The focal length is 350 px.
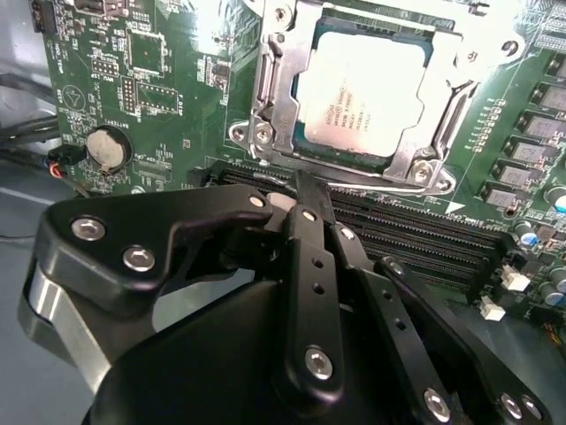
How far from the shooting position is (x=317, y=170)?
16.2cm

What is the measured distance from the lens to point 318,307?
0.08m

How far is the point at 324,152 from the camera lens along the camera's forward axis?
0.15 meters

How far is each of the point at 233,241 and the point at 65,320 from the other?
5.1 centimetres

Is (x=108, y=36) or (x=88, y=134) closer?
(x=108, y=36)

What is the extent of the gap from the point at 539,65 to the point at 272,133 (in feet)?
0.34

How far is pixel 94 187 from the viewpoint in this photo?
0.20 meters

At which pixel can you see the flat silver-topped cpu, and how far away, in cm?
[362, 93], 13.5 cm

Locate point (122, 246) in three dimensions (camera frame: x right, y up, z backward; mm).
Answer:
(-33, -8, -73)

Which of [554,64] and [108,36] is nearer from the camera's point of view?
[554,64]

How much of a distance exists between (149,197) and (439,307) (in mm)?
92

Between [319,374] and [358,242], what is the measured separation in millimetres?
72

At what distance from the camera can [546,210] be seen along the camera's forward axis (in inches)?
5.97

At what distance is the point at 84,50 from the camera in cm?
15.8

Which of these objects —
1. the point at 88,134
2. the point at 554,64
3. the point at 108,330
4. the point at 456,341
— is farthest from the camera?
the point at 88,134

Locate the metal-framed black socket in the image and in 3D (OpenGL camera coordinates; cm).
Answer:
(266, 116), at (-0.6, 4.0, -15.1)

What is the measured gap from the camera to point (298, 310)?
0.246 ft

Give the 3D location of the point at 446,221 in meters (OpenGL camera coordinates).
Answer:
(0.077, -0.006, -0.163)

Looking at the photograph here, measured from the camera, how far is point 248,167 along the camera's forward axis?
172 millimetres
